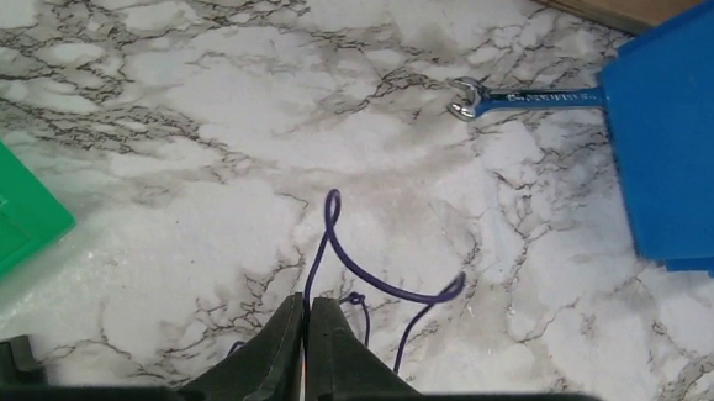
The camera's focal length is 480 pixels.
The gripper's remaining advance to be level with the wrench at 475,100 is 16.1 cm.
With respect to the gripper tips, the lateral displacement of the wrench at 475,100 is 8.8 cm to the right.
